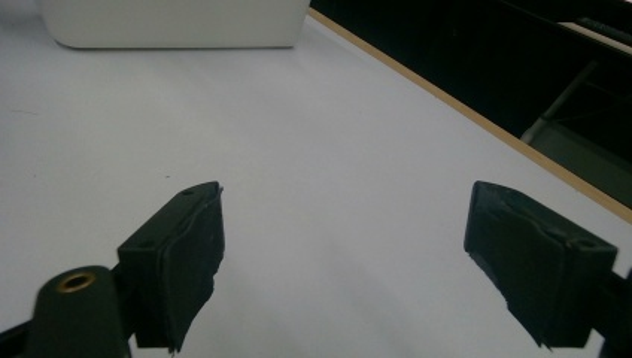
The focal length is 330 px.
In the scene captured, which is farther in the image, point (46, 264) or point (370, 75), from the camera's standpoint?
point (370, 75)

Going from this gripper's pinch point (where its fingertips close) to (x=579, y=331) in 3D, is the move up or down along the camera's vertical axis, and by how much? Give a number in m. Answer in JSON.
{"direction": "down", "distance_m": 0.025}

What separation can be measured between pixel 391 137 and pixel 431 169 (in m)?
0.051

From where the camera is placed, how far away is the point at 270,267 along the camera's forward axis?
18.2 cm

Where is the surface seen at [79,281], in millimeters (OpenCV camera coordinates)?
(-46, 20, 62)

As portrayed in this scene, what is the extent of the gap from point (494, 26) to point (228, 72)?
1517 mm

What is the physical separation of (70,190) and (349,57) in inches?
15.26

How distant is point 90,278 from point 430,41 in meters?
1.613

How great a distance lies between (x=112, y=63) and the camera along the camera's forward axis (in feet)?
0.939

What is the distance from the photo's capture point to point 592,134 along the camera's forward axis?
4.742 ft

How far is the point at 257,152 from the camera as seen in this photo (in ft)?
0.827

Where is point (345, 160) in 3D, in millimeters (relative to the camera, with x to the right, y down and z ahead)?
(25, -16, 279)

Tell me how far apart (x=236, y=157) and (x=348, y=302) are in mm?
130

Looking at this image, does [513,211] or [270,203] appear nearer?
[513,211]

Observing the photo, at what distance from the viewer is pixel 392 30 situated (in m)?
1.505

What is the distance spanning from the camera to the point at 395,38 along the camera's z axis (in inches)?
59.55

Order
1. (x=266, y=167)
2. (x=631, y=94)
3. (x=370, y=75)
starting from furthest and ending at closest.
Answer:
(x=631, y=94), (x=370, y=75), (x=266, y=167)

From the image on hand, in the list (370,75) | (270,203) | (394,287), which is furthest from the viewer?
(370,75)

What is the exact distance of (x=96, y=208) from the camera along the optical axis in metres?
0.178

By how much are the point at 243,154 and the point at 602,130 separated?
180.5cm

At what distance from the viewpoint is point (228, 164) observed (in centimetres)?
23.4

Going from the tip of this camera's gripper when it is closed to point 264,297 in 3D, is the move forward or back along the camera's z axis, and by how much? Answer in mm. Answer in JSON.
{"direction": "forward", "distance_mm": 56}

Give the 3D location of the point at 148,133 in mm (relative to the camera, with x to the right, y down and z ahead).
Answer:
(-121, -33, 234)

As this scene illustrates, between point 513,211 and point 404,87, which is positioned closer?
point 513,211

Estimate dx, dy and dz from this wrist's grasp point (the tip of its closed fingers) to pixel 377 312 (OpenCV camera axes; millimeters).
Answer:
(26, 68, 68)

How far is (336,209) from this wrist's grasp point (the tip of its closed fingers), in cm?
12.0

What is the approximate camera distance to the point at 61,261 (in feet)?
0.502
